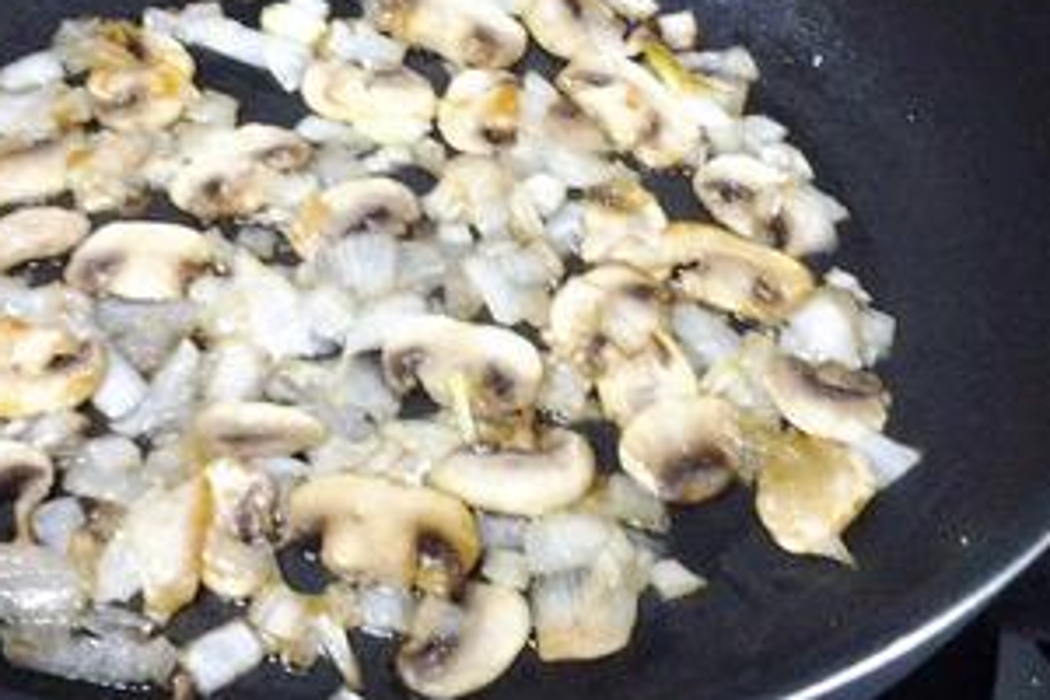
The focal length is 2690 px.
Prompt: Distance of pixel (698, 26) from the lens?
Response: 567 mm

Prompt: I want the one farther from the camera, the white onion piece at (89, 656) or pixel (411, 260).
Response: Pixel (411, 260)

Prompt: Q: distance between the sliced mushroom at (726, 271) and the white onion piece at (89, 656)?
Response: 144 mm

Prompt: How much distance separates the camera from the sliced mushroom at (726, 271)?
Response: 506 mm

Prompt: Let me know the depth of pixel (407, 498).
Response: 464 mm

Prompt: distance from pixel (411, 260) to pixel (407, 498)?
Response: 65 mm

